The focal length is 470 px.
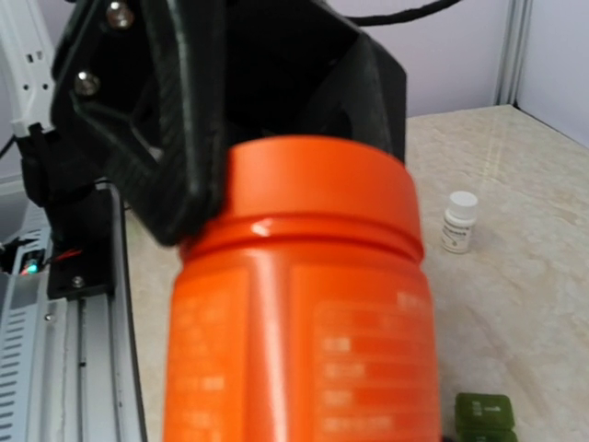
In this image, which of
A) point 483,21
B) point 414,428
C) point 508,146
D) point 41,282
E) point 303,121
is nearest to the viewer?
point 414,428

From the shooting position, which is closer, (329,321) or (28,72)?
(329,321)

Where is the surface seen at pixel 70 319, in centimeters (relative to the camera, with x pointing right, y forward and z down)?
(-20.7, 41.5, 9.3)

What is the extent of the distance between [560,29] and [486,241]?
1.620 feet

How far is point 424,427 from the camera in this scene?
68 mm

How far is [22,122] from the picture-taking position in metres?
0.391

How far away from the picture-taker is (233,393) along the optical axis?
64 mm

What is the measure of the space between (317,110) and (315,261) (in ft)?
0.299

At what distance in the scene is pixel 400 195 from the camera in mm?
85

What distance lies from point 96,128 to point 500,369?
360 millimetres

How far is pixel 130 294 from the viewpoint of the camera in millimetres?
450

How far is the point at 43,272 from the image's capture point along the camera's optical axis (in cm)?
47.3

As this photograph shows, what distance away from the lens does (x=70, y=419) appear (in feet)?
1.069

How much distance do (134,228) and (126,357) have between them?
0.196 m

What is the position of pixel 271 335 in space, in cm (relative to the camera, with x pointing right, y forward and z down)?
(-0.3, 6.5, 1.6)

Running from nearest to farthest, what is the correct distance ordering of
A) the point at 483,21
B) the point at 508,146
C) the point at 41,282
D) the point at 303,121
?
the point at 303,121
the point at 41,282
the point at 508,146
the point at 483,21

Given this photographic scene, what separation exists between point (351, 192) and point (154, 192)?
0.036m

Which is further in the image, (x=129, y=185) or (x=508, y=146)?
(x=508, y=146)

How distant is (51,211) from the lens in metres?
0.458

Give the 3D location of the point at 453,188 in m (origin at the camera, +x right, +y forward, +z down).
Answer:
(0.211, 0.588, -0.043)

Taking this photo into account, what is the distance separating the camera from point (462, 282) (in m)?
0.443

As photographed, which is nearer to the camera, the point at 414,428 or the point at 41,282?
the point at 414,428
